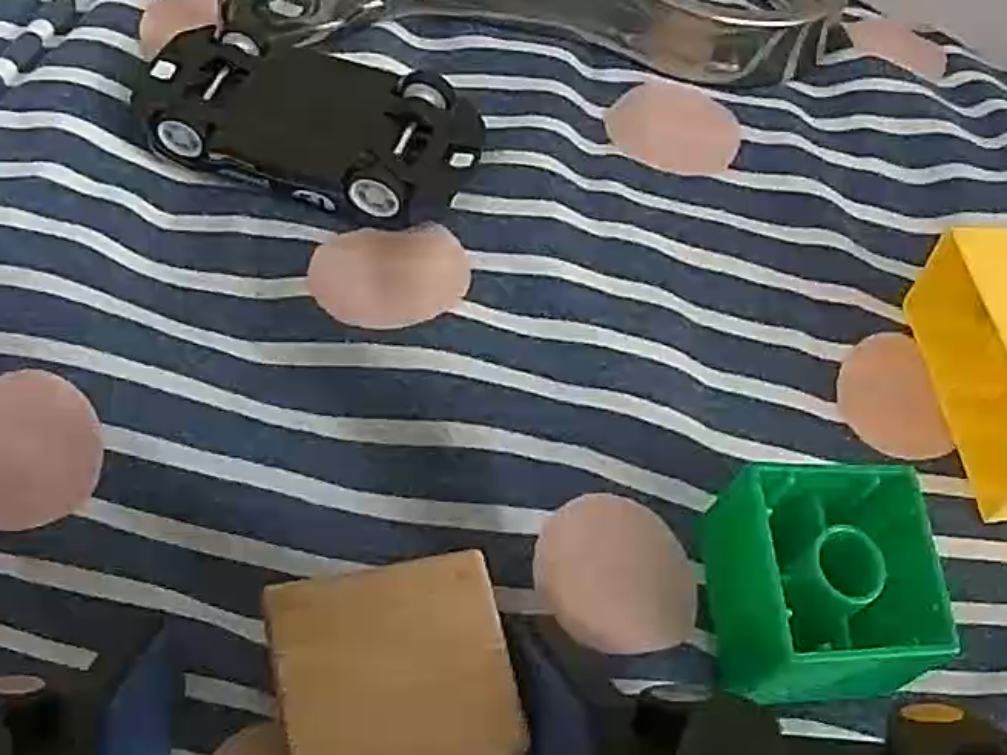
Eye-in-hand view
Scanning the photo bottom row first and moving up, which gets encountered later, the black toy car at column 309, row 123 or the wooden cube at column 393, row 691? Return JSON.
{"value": "the black toy car"}
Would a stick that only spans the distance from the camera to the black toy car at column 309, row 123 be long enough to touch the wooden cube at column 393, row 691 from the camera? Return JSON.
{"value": "yes"}
